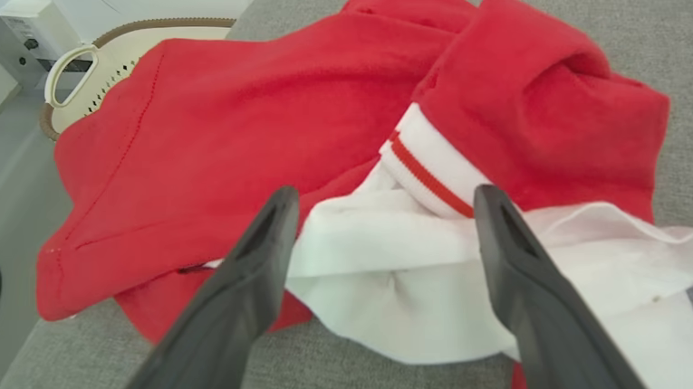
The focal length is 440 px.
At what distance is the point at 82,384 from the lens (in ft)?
0.424

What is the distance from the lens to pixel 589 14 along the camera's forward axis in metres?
0.181

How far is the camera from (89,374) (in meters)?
0.132

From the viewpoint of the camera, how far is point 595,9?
182 mm

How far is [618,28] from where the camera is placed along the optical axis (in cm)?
17.3

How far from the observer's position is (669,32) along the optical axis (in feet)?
0.547

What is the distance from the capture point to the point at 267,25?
23.0cm

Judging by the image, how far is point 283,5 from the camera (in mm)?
234

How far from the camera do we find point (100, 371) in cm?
13.3
